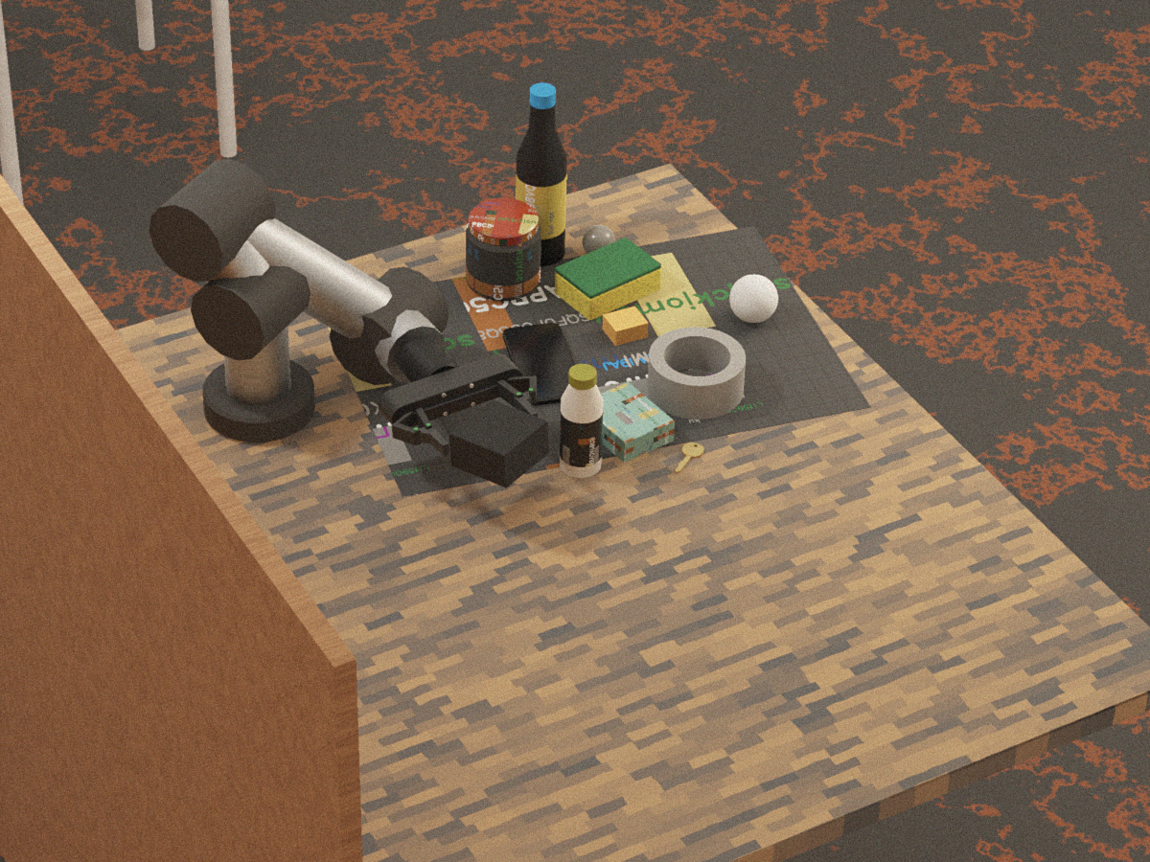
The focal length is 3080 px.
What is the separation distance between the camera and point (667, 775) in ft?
9.942

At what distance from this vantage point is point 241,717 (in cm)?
277.6

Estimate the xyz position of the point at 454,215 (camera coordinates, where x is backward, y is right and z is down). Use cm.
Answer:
(-509.8, -19.9, -35.8)

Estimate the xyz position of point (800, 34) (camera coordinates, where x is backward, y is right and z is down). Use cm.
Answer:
(-556.8, 40.8, -71.9)

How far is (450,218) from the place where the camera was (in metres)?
5.089

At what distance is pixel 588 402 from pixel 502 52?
2271 mm

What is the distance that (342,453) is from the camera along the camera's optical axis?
3.411 meters

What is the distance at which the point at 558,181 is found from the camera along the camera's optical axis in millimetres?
3627

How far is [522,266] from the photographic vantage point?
3.608 m

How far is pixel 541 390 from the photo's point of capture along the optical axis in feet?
11.461

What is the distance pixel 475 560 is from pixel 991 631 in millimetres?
548

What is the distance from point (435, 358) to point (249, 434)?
8.88 inches

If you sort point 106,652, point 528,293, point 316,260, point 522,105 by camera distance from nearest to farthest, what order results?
point 106,652 < point 316,260 < point 528,293 < point 522,105

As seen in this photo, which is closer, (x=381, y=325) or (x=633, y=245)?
(x=381, y=325)

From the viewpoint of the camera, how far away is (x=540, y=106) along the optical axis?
3.571 m

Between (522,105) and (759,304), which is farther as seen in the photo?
(522,105)

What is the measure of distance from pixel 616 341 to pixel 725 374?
0.563 ft
